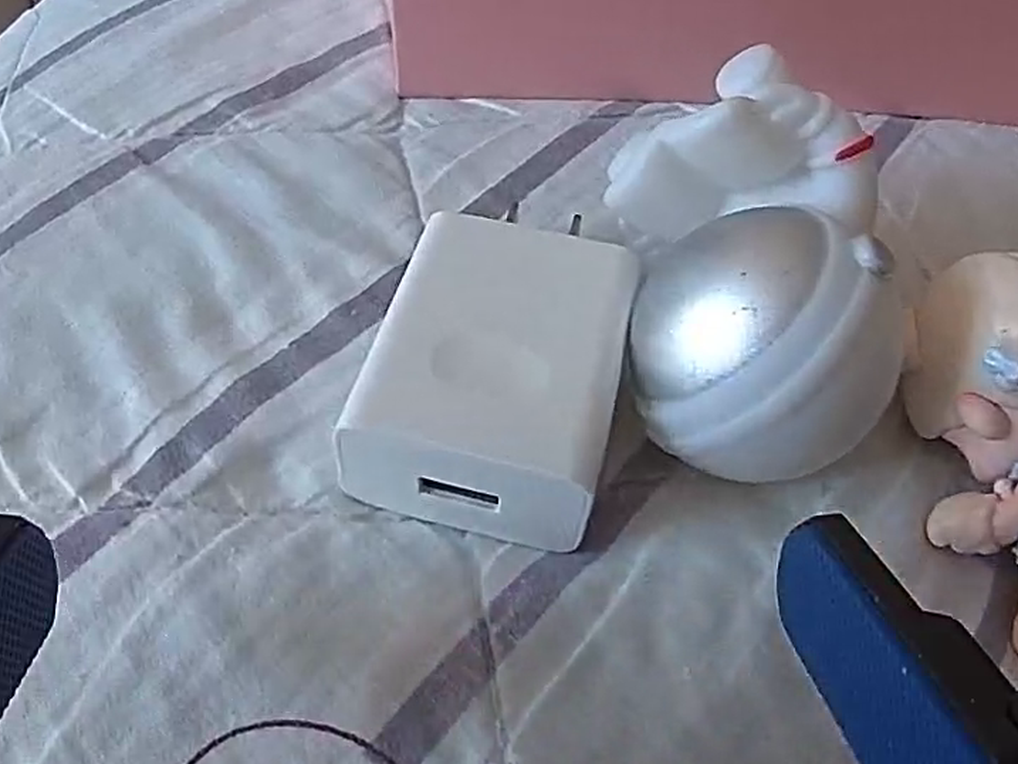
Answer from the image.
Q1. From this photo, how wide is the white charger block?
[a] 6 centimeters
[b] 4 centimeters
[c] 2 centimeters
[d] 1 centimeter
A1. b

Q2. how far away is the small baby doll at (1010, 357) from the camera in this shot
[a] 18 centimeters
[b] 11 centimeters
[c] 7 centimeters
[d] 5 centimeters
A2. b

Q3. How far away does the white charger block sit from the point where this was shot?
[a] 26 centimeters
[b] 12 centimeters
A3. b

